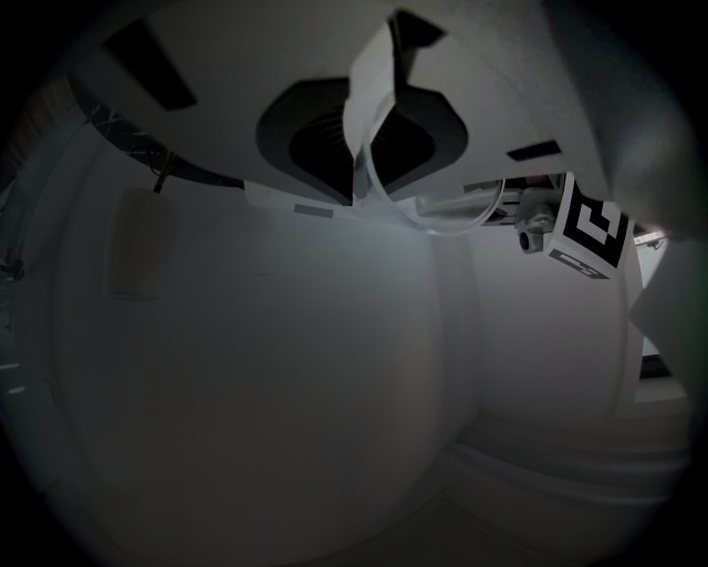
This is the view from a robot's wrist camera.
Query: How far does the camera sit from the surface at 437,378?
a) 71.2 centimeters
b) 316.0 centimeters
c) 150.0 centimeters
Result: a
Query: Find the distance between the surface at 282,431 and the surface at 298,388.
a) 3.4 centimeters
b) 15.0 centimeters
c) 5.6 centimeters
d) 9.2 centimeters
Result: b
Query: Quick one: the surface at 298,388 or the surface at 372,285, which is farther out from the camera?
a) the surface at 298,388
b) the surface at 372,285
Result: b
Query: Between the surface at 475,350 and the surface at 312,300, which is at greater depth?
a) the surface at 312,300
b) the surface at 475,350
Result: b
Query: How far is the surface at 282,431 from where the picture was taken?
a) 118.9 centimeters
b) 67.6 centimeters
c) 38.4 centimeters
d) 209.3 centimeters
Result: c
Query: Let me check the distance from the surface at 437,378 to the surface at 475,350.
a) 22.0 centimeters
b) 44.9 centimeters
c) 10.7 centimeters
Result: b
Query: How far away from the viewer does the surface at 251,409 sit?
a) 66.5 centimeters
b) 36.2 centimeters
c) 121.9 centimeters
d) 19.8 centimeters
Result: b
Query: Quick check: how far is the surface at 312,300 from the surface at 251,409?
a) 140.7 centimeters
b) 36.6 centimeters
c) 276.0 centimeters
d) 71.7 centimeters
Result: b
